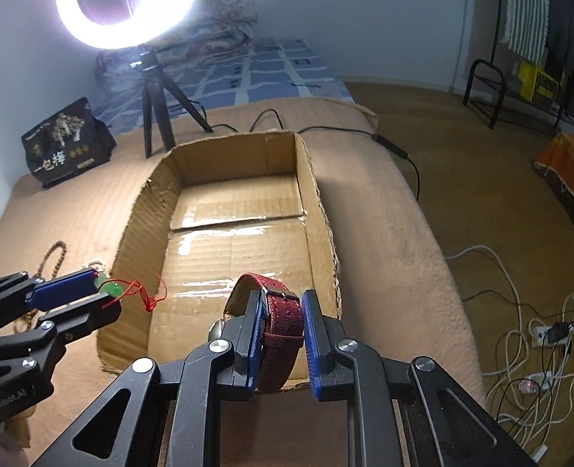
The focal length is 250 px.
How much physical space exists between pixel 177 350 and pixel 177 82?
91.8 centimetres

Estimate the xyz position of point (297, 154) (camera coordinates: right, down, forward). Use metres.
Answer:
(0.013, -0.091, 0.283)

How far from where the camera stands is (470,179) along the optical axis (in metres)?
0.787

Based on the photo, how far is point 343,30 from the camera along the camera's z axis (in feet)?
3.703

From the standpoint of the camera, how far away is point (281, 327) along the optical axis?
0.325ft

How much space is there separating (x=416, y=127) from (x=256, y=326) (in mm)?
1270

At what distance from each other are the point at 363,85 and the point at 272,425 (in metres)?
1.728

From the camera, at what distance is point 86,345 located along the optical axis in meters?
0.189

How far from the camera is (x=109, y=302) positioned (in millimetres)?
112

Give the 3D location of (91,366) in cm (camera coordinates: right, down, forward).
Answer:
(-20.1, 13.8, 17.5)

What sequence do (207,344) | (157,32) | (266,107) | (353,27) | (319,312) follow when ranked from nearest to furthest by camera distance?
(207,344) < (319,312) < (157,32) < (266,107) < (353,27)

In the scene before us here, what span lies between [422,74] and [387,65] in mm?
286

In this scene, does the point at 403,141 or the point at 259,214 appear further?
the point at 403,141

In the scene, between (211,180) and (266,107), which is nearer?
(211,180)

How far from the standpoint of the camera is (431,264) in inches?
9.24

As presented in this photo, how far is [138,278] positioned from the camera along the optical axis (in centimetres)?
20.3

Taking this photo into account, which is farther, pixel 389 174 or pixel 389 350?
pixel 389 174

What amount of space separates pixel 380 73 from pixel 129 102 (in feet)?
4.899

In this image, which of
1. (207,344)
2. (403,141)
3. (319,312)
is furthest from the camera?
(403,141)

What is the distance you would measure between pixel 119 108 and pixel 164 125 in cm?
61.2

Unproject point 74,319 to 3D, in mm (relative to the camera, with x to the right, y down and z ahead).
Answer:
(-109, 45, 90)

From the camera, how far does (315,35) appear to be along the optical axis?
1158 mm

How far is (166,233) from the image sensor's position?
0.262 metres
